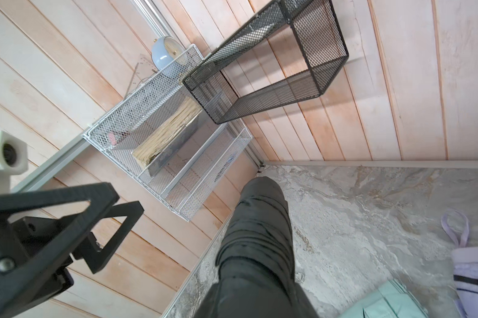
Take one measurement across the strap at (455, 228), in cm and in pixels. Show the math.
Physical size ≈ 3.9 cm
Edges: (448, 235), (468, 219)
Size in pixels = √((468 − 448)² + (235 − 219)²) = 26 px
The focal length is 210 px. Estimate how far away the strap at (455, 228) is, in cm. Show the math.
Depth = focal length × physical size / size in pixels = 210 × 3.9 / 26 = 31.5 cm
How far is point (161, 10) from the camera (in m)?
0.623
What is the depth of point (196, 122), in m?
0.587
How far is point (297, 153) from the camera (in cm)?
70.9
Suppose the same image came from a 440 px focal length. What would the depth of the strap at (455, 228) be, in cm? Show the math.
Depth = focal length × physical size / size in pixels = 440 × 3.9 / 26 = 66.0 cm
